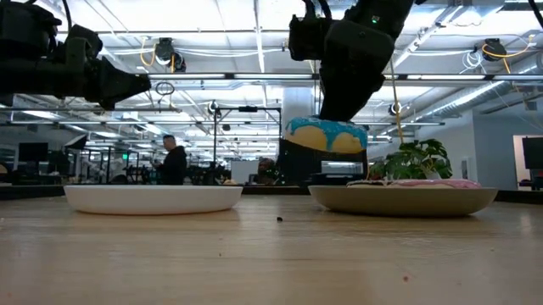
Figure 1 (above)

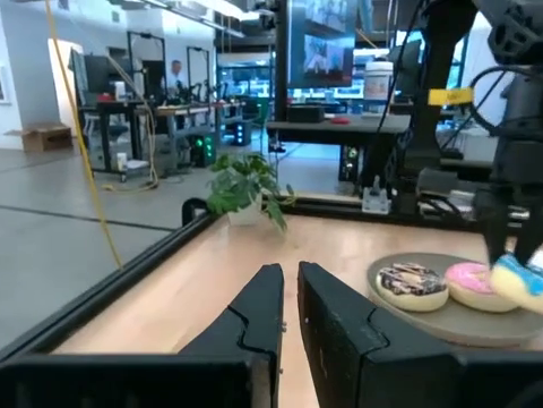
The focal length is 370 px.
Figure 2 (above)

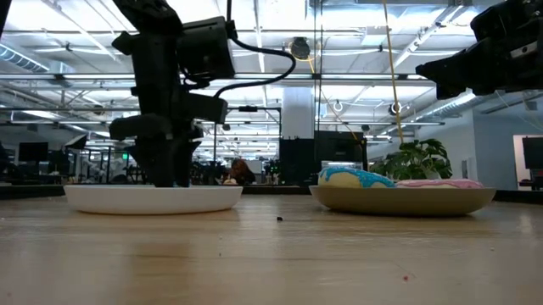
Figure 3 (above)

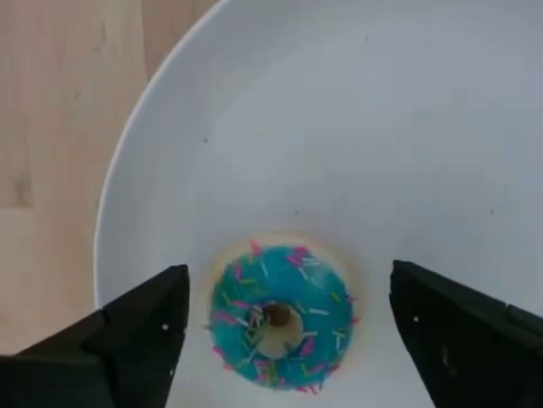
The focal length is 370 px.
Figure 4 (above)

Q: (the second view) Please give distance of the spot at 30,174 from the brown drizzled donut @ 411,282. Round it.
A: 4.6 meters
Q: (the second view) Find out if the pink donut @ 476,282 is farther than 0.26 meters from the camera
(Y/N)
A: Y
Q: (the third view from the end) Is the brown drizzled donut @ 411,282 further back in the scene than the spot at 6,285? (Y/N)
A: N
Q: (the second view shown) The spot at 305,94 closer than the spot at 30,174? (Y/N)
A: Y
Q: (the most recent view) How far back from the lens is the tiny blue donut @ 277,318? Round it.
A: 0.1 meters
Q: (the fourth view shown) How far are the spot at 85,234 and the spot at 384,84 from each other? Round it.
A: 0.1 meters
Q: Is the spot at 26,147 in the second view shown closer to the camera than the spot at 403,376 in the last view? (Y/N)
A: N
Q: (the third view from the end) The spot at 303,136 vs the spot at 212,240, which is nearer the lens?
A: the spot at 212,240
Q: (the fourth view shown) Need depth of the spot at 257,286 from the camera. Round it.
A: 0.1 meters
